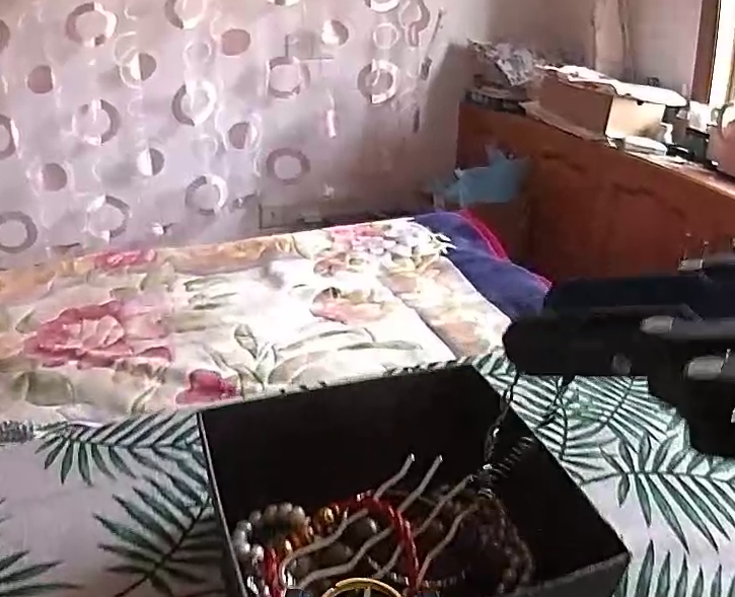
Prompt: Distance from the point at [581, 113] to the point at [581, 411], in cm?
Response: 160.6 cm.

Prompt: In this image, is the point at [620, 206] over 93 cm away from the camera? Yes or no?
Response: Yes.

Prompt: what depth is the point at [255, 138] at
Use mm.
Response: 2021 mm.

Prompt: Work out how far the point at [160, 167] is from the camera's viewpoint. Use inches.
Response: 76.0 in.

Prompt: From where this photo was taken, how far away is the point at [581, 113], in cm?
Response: 174.1 cm.

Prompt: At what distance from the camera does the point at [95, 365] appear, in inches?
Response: 36.0 in.

